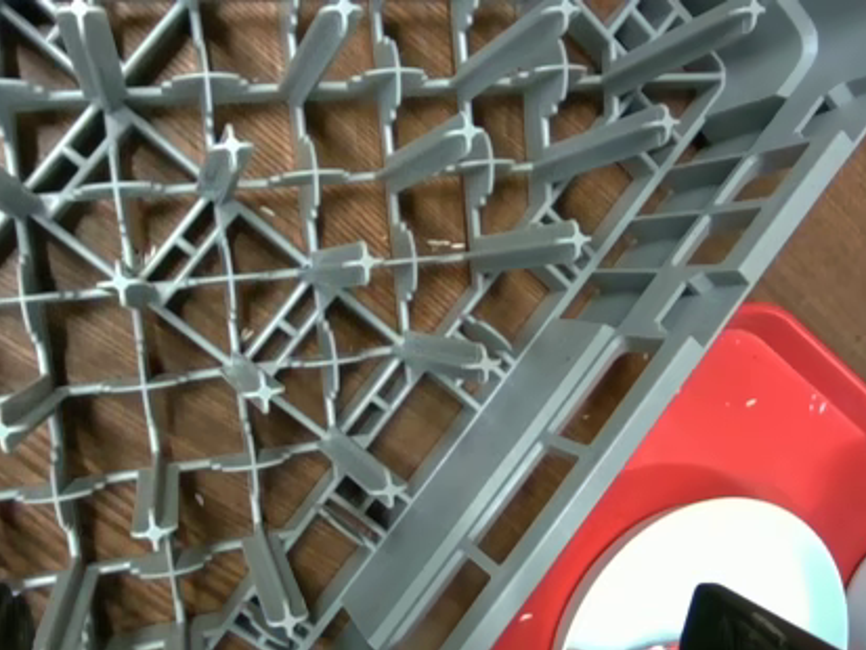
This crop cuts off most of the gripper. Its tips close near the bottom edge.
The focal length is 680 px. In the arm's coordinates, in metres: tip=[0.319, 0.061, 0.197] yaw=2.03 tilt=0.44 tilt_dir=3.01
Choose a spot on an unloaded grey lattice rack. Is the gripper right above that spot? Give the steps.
Unloaded grey lattice rack: pixel (212, 315)
Going straight down, the gripper lands at: (234, 416)
Error right in the image ≈ -0.009 m
Error up in the image ≈ 0.043 m
Image right, in the arm's axes = (cos(yaw), sin(yaw)) = (cos(2.03), sin(2.03)) = (-0.443, 0.896)
Image up, in the arm's axes = (-sin(yaw), cos(yaw)) = (-0.896, -0.443)
Move = error right × image right + error up × image up = -0.009 × (-0.443, 0.896) + 0.043 × (-0.896, -0.443) = (-0.035, -0.027) m
Target = tip + move = (0.319, 0.061) + (-0.035, -0.027) = (0.284, 0.034) m
Length of the move = √((-0.035)² + (-0.027)²) = 0.044 m
Lined up (within 0.02 m)? 0.044 ≥ 0.02, so no
